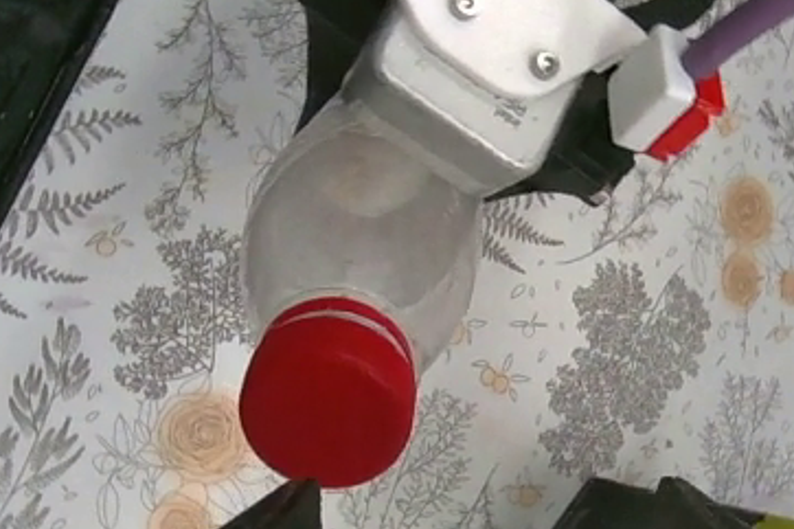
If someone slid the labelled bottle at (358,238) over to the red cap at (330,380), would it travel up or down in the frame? Down.
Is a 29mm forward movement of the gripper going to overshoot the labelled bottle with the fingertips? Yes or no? No.
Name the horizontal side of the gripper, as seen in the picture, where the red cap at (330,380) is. Left.
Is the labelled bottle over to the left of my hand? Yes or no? Yes.
